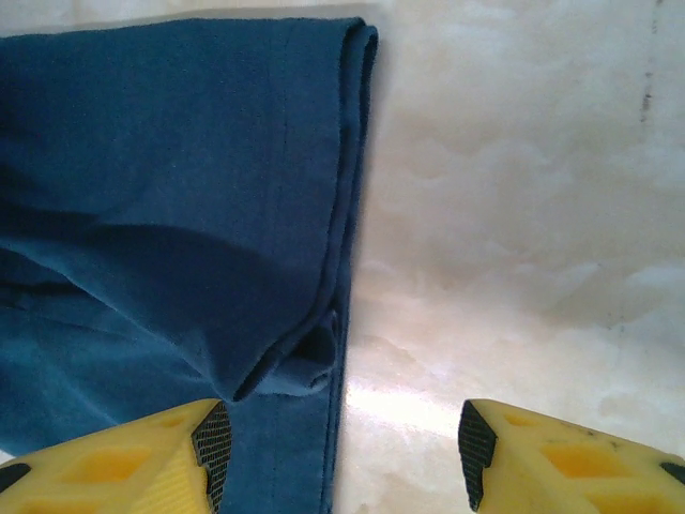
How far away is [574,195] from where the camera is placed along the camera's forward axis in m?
0.114

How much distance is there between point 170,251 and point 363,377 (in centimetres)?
8.4

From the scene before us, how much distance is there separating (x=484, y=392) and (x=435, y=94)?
0.300ft

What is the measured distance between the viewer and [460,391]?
0.133 m

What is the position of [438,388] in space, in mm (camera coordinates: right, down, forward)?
(31, 41, 135)

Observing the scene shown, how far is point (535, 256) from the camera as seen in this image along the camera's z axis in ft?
0.392

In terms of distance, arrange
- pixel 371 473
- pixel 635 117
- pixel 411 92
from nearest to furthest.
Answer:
1. pixel 635 117
2. pixel 411 92
3. pixel 371 473

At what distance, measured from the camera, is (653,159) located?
0.347 ft

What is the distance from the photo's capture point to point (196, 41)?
5.70 inches

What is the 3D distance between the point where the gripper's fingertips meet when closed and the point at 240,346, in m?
0.047

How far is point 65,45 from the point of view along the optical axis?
0.167 m

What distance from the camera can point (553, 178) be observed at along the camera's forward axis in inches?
4.53

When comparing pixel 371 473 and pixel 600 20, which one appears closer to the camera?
pixel 600 20

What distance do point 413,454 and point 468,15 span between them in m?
0.137

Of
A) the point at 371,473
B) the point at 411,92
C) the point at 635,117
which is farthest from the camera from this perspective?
the point at 371,473

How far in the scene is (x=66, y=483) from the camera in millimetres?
61

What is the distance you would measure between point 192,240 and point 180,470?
100 mm

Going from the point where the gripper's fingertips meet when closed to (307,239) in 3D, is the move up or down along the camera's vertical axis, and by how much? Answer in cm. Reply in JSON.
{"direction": "up", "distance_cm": 4.3}

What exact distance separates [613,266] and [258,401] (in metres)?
0.124

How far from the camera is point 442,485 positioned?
0.139m

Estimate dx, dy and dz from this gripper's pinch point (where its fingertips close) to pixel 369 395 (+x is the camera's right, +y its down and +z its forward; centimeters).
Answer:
(0.9, 1.1, 5.1)

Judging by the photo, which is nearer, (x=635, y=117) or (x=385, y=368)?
(x=635, y=117)

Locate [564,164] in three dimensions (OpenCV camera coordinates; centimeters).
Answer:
(6.0, -2.6, 11.4)

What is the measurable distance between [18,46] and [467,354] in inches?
8.51

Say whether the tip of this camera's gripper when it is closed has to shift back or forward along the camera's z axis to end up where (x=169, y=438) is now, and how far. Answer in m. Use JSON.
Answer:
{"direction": "back", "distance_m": 0.021}

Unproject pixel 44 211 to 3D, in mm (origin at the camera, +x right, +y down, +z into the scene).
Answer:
(-129, -22, 180)
